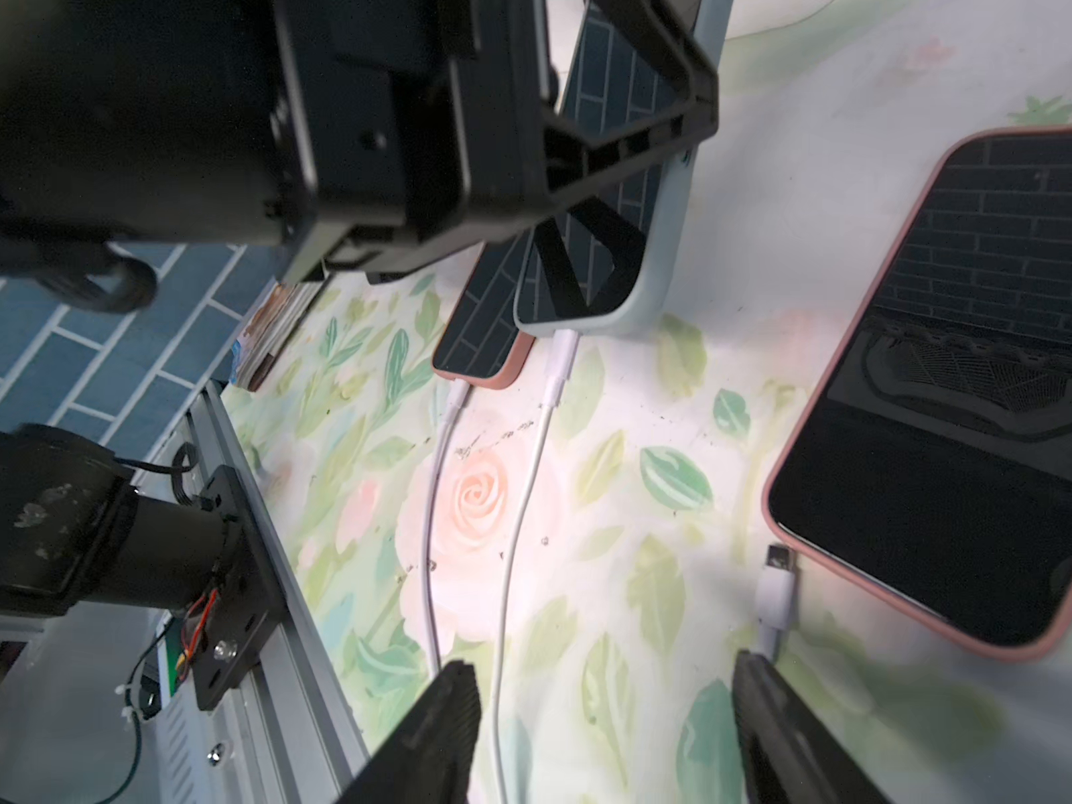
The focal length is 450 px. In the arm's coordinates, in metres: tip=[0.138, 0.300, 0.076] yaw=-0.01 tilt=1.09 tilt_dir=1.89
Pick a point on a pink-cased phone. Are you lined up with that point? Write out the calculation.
Pink-cased phone: pixel (1036, 648)
Where the gripper would land if lowered straight down: (703, 685)
Gap right in the image ≈ 0.083 m
Gap up in the image ≈ 0.006 m
Image right, in the arm's axes = (cos(yaw), sin(yaw)) = (cos(-0.01), sin(-0.01)) = (1.000, -0.010)
Image up, in the arm's axes = (-sin(yaw), cos(yaw)) = (0.010, 1.000)
Move = gap right × image right + gap up × image up = 0.083 × (1.000, -0.010) + 0.006 × (0.010, 1.000) = (0.083, 0.005) m
Target = tip + move = (0.138, 0.300) + (0.083, 0.005) = (0.221, 0.305) m
Length of the move = √(0.083² + 0.005²) = 0.083 m
Lined up (within 0.02 m)? 0.083 ≥ 0.02, so no
